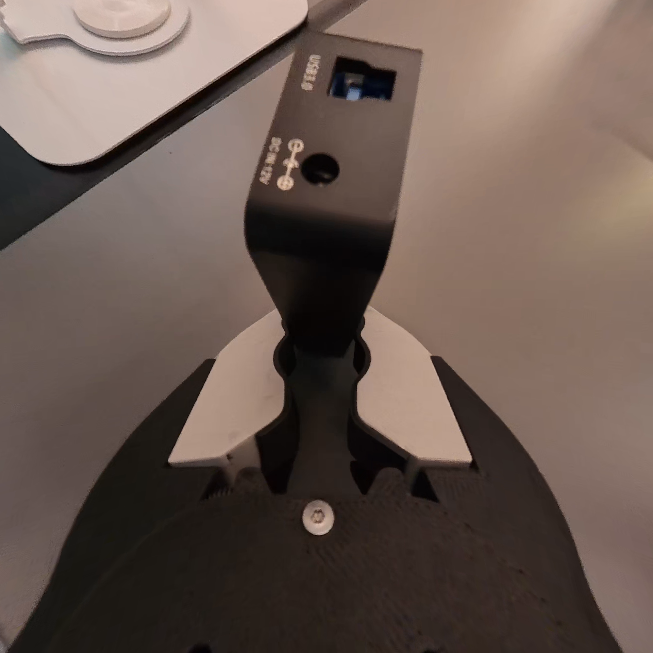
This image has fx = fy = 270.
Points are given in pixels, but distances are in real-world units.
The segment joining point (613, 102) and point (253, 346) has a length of 31.5 cm.
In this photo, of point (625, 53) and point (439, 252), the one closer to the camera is point (439, 252).
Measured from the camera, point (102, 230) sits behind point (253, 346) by 5.8 cm.
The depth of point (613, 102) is 20.5 cm.
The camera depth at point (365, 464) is 7.5 cm.
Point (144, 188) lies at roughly 16.4 cm from the camera.
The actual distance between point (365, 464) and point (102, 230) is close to 18.5 cm.
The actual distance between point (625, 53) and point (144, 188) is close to 37.8 cm.
